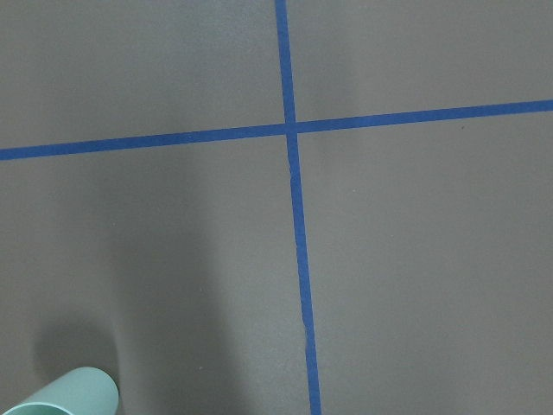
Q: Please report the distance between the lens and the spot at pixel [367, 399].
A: 37.8 centimetres
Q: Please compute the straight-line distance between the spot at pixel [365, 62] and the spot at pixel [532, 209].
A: 21.0 centimetres
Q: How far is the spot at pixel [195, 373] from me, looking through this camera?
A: 37.2 centimetres
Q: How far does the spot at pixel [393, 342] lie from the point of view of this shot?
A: 37.7 centimetres
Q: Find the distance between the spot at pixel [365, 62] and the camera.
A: 36.4 centimetres
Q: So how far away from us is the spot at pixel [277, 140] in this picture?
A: 36.5 centimetres
